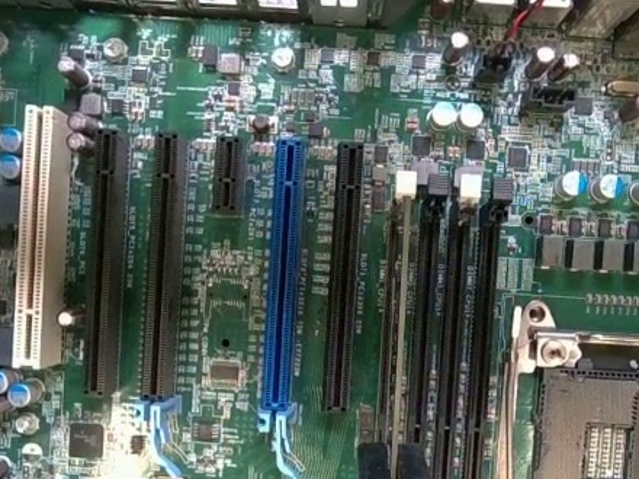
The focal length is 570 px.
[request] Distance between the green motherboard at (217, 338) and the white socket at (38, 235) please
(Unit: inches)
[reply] About 2.6 inches
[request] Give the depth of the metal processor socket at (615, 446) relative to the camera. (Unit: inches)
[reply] About 7.8 inches
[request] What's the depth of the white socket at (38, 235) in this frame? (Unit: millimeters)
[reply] About 181 millimeters
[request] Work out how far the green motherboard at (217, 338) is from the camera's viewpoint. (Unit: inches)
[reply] About 7.8 inches
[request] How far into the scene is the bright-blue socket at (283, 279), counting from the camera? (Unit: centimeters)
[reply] About 19.0 centimeters
